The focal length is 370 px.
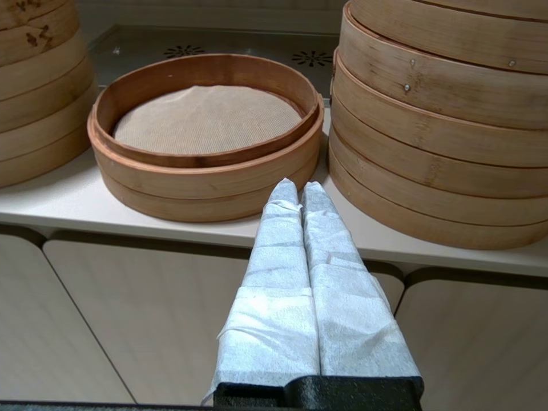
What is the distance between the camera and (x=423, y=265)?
362mm

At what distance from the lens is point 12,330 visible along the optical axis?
1.949ft

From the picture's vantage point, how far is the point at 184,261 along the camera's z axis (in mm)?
395

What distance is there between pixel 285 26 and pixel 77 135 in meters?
0.545

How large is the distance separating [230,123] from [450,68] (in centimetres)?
25.7

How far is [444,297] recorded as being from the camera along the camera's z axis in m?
0.372

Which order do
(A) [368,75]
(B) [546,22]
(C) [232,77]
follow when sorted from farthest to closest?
1. (C) [232,77]
2. (A) [368,75]
3. (B) [546,22]

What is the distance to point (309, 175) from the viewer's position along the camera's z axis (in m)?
0.412

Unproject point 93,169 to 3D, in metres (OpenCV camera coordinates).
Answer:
(-0.216, -0.043, 0.437)

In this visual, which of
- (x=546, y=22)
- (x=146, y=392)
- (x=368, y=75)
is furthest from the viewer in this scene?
(x=146, y=392)

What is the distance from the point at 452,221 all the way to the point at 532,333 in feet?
0.597

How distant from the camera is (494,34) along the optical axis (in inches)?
9.21

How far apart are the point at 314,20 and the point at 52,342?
31.53 inches

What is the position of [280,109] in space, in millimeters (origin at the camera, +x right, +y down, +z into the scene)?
(8, -122, 471)

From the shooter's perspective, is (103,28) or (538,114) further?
(103,28)

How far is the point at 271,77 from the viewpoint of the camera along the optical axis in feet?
1.643

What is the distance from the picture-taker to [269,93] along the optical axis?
504 millimetres

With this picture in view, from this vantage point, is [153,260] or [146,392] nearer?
[153,260]

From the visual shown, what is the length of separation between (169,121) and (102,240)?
0.527ft

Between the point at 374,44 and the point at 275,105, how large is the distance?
0.662 ft

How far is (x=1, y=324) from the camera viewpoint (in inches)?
22.91

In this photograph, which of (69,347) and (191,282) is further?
(69,347)

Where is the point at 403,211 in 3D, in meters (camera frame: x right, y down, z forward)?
(0.119, 0.006, 0.344)
